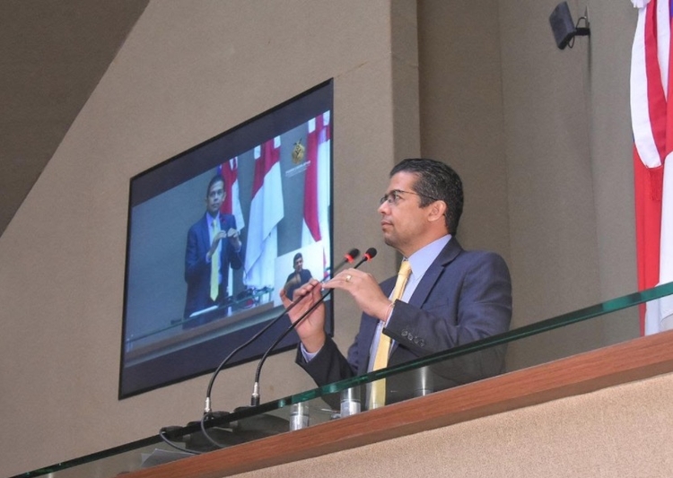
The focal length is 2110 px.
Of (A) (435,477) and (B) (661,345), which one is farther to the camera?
(A) (435,477)

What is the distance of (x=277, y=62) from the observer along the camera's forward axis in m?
8.41

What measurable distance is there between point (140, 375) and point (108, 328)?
0.69 meters

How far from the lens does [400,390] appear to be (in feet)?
9.18

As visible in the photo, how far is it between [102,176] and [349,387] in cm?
746

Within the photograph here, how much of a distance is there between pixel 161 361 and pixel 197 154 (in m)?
0.94

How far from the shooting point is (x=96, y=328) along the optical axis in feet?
31.5

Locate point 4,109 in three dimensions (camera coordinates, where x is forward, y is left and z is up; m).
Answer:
(10.72, 1.68, 0.66)

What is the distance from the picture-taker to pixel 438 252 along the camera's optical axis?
5.61 metres

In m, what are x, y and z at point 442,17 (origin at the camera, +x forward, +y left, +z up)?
(8.33, -0.42, 0.87)

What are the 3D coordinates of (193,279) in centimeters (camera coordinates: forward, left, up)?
(866, 59, -17)

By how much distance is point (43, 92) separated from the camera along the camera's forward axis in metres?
10.7

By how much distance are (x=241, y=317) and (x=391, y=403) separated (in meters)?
5.18

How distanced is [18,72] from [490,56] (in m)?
2.84

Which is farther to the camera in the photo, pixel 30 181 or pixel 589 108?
pixel 30 181

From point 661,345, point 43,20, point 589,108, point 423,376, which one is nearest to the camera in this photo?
point 661,345

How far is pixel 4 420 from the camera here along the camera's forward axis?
10.3 metres

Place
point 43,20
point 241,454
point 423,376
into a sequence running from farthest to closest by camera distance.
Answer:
point 43,20 > point 241,454 > point 423,376

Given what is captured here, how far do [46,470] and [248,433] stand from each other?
21.6 inches

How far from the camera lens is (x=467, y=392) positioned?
2586 mm

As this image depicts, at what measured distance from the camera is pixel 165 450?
354cm

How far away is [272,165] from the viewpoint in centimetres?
815

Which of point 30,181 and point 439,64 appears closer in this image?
point 439,64
